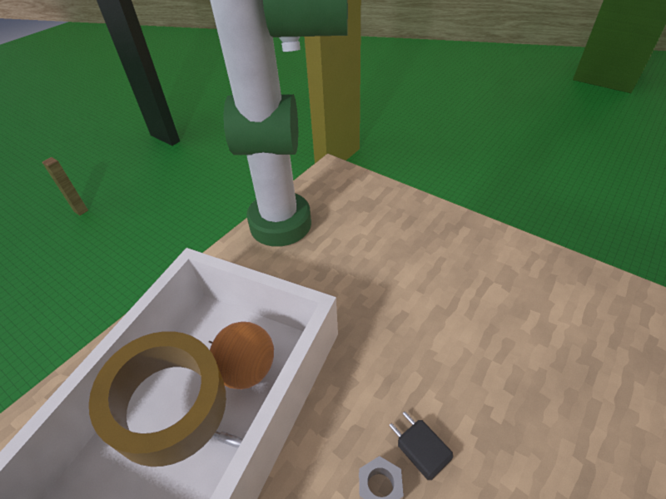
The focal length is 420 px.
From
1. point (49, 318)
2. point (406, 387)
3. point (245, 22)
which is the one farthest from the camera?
point (49, 318)

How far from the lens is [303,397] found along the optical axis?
1.457 feet

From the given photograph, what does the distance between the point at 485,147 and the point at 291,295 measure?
7.258 feet

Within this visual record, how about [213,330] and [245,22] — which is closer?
[245,22]

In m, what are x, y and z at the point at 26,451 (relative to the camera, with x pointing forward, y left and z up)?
(0.365, 0.266, -0.175)

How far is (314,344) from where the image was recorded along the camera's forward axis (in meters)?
0.428

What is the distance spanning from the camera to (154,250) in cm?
191.8

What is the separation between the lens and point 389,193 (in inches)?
27.17

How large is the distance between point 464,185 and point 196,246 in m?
1.362

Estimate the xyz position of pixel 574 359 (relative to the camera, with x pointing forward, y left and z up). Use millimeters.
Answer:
(477, -273, -125)

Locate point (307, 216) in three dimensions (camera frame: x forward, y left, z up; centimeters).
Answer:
(61.1, 3.7, 4.8)

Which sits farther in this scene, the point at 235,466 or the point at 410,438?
the point at 410,438

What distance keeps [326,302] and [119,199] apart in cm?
207.7

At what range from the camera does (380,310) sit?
1.746 feet

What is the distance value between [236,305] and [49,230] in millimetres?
1958

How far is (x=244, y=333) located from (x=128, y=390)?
0.384ft

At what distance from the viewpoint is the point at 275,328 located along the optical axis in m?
0.517

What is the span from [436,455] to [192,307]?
0.334 meters

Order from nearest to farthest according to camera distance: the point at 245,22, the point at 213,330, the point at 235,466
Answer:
the point at 235,466
the point at 245,22
the point at 213,330

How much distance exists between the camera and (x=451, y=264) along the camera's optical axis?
1.906 feet

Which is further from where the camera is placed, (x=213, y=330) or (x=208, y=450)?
(x=213, y=330)

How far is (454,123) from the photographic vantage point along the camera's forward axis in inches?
101.11

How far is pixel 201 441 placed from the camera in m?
0.368
